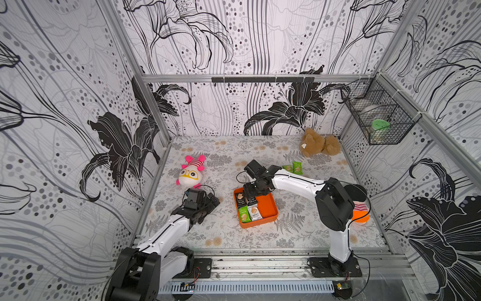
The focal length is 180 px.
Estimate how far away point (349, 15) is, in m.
0.755
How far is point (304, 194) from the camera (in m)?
0.573
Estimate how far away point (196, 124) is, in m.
1.195
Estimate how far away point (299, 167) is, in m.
1.069
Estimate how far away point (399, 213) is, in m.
0.810
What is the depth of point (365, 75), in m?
0.942
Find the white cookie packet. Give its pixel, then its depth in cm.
(255, 214), 87.0 cm
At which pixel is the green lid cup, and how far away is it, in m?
(379, 129), 0.730 m
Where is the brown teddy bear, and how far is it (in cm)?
(313, 144), 106.9 cm
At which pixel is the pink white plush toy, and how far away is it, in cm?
(190, 174), 96.1 cm
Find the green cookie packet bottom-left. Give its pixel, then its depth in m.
(244, 214), 0.868 m
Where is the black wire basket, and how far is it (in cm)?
(384, 118), 83.1 cm
